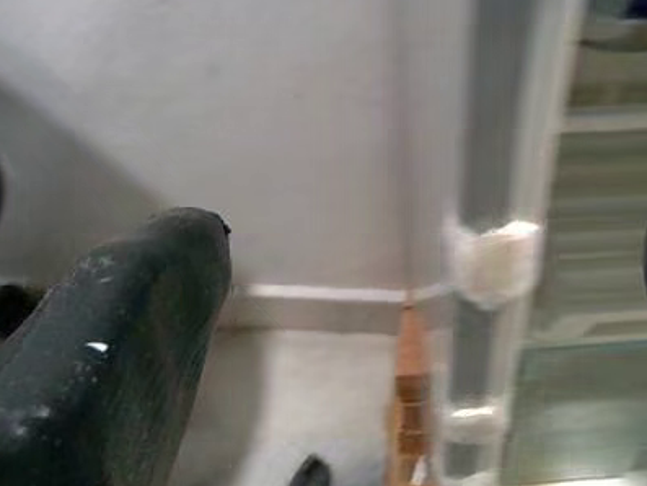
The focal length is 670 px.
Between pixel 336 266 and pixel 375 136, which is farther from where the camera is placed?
pixel 336 266

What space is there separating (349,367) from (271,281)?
0.555ft

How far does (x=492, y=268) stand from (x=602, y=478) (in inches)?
16.70

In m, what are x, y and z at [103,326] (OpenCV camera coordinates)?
(-0.021, 0.008, 0.066)

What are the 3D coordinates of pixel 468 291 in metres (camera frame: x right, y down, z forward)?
(0.059, 0.020, 0.265)

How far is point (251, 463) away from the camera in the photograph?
0.888 meters

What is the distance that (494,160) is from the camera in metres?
0.220

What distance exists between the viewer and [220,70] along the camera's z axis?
74.5 centimetres

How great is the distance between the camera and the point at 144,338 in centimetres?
7.0

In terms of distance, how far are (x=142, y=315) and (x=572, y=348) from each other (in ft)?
1.339

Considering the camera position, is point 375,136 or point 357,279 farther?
point 357,279

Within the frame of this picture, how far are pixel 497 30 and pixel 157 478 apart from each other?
0.515 ft

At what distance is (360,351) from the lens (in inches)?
38.55

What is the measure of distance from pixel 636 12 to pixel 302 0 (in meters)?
0.406

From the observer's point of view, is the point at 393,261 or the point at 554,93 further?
the point at 393,261

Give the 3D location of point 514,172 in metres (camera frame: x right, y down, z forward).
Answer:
(0.067, -0.025, 0.223)

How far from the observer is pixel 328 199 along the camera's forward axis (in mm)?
845

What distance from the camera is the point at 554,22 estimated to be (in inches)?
7.17

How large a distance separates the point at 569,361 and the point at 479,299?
21.2 centimetres

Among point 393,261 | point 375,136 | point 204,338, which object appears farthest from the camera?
point 393,261

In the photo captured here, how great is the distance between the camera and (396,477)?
2.459 ft

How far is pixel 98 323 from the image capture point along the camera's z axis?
6.6 cm

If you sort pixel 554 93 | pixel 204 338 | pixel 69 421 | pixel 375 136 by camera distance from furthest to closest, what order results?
pixel 375 136 > pixel 554 93 > pixel 204 338 > pixel 69 421
